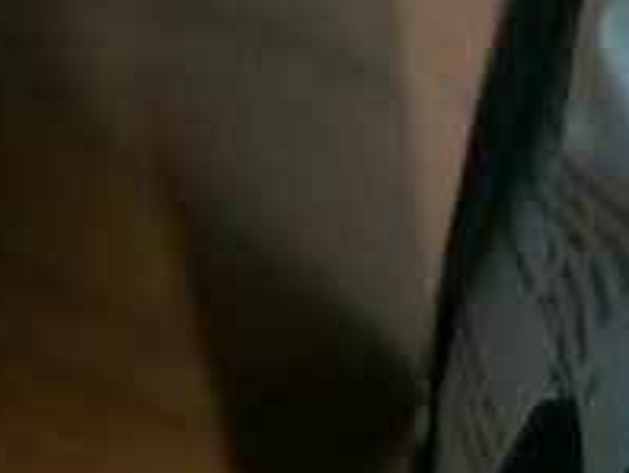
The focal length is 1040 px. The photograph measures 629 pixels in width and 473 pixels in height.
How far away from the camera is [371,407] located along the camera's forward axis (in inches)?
9.36

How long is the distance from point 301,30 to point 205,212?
48mm

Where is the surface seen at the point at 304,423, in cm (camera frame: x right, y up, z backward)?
(-0.1, -3.7, -22.1)

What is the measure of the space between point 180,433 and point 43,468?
2.7 centimetres

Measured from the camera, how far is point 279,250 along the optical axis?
218 millimetres

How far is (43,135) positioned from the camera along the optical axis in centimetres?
17.8

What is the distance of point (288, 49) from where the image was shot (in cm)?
22.3

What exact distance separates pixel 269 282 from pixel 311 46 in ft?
0.171

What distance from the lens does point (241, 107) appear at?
211mm

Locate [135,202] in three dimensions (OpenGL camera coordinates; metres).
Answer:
(-0.029, 0.006, -0.191)

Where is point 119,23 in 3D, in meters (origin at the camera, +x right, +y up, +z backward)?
(-0.032, 0.037, -0.190)

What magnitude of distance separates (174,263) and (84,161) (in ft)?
0.083

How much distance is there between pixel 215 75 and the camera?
0.206 meters

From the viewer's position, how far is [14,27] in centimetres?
17.4

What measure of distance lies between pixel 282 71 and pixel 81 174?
0.178ft

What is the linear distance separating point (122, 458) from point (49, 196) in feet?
0.145

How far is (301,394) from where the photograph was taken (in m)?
0.221

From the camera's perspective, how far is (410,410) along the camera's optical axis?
24.9cm
